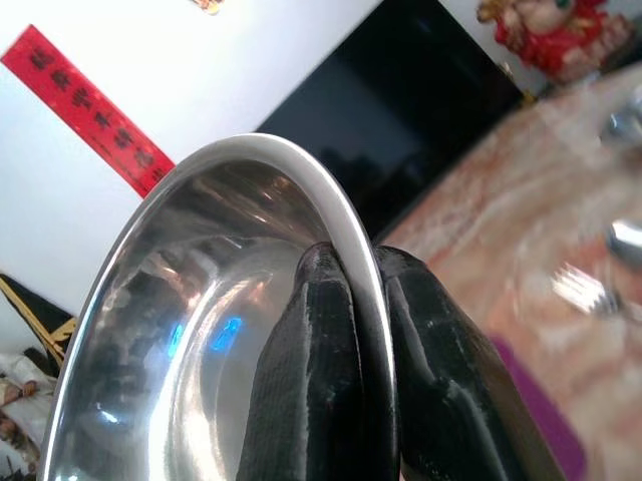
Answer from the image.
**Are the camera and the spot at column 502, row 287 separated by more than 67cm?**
No

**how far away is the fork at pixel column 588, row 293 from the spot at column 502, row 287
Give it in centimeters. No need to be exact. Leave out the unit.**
12

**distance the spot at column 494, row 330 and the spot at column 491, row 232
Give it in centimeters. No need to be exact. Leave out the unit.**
24

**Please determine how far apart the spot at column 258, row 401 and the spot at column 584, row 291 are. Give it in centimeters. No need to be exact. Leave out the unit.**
38

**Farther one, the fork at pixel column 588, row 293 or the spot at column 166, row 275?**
fork at pixel column 588, row 293

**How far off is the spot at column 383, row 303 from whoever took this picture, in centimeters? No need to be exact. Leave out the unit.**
7

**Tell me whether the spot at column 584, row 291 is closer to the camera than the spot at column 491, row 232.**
Yes

